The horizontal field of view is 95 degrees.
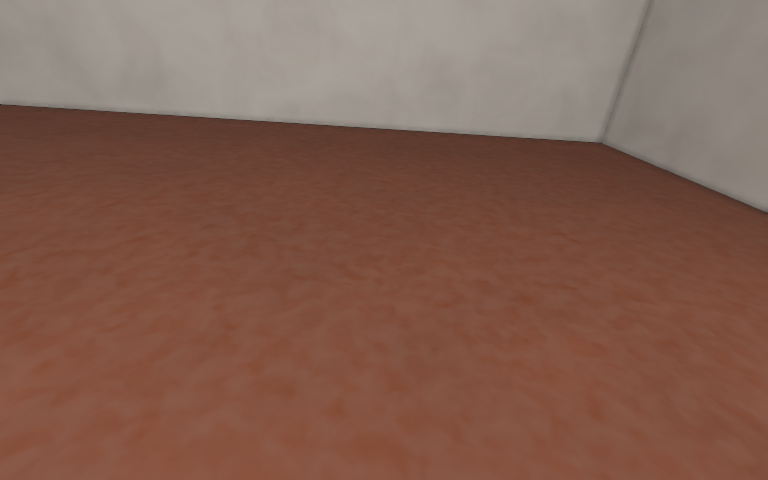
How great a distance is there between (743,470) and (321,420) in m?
0.568

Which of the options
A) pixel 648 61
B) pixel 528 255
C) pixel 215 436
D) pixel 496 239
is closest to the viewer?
pixel 215 436

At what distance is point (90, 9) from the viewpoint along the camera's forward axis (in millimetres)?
1988

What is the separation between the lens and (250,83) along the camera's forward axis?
2.179 m

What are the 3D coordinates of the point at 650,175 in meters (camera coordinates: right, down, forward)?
(1.313, -0.318, 1.749)

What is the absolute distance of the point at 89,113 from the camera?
2.171 meters

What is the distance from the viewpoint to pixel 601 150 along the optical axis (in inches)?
86.17

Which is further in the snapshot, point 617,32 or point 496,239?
point 617,32

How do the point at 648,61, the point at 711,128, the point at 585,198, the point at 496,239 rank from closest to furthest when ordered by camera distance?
1. the point at 496,239
2. the point at 585,198
3. the point at 711,128
4. the point at 648,61

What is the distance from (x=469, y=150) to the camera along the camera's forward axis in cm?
196.4

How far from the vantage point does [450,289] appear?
31.16 inches

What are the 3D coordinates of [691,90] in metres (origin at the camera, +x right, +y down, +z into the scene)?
(1.483, -0.721, 1.711)

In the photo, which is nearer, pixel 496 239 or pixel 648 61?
pixel 496 239

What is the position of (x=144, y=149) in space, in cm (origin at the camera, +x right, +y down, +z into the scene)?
(-106.7, -40.3, 158.2)

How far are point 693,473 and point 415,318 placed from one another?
441 mm

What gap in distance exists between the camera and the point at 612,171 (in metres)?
1.769

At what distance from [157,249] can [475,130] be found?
6.589ft

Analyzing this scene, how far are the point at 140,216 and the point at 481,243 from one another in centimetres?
96.7

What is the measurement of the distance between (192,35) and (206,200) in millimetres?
1503

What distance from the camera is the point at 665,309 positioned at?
30.61 inches

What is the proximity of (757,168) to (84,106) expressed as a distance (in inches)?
137.75

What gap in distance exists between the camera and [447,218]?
1132mm
